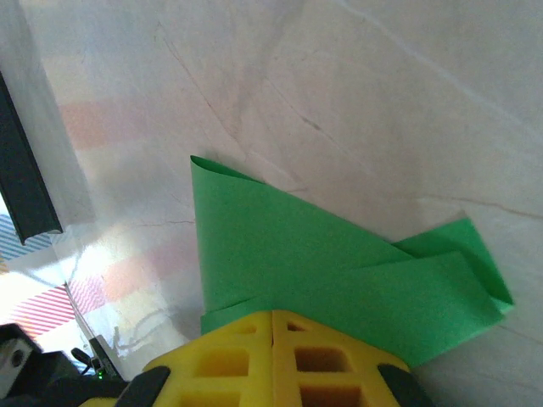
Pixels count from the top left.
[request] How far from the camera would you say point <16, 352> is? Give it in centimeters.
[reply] 12.6 cm
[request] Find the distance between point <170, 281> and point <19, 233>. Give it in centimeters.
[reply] 32.9 cm
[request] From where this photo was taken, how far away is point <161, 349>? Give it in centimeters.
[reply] 21.2 cm
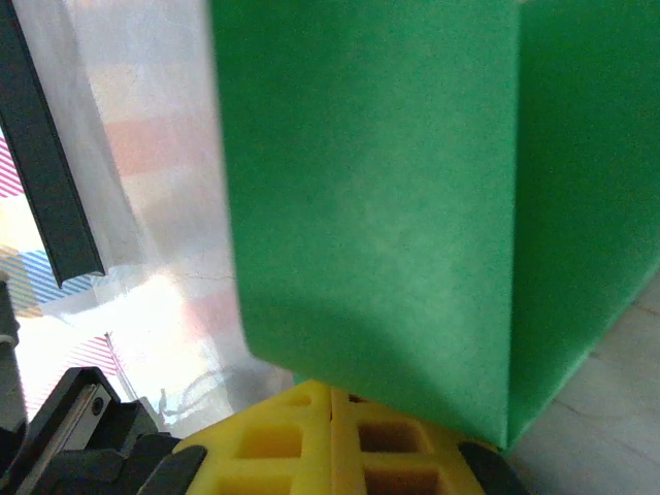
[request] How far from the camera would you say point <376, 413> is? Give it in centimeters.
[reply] 7.3 cm
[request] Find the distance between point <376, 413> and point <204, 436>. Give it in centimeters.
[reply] 3.0 cm
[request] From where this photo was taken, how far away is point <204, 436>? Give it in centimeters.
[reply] 6.7 cm
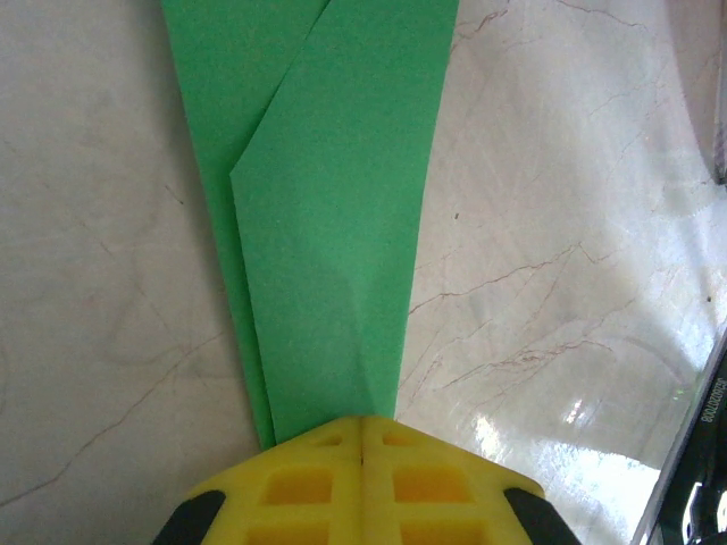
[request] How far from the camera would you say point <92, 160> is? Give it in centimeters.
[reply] 6.2 cm
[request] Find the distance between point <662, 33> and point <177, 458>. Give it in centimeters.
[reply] 25.9 cm
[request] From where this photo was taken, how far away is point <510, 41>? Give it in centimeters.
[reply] 12.6 cm
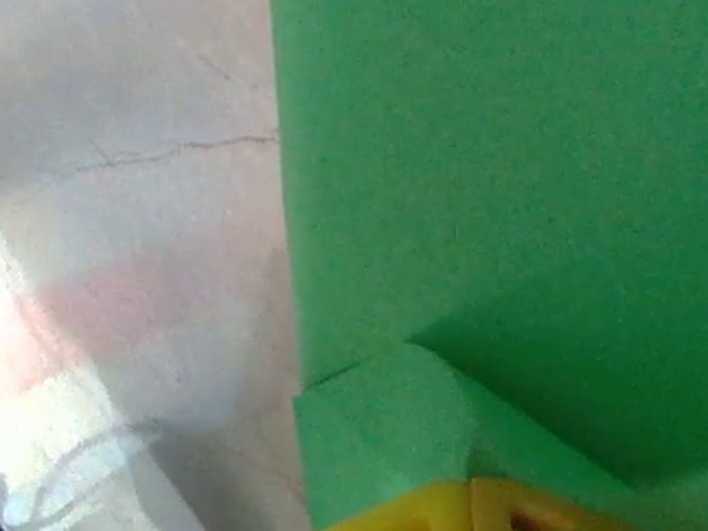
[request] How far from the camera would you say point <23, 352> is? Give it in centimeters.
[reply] 24.1 cm
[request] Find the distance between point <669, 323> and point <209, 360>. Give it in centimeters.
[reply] 9.2 cm
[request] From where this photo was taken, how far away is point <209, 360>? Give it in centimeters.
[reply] 14.2 cm
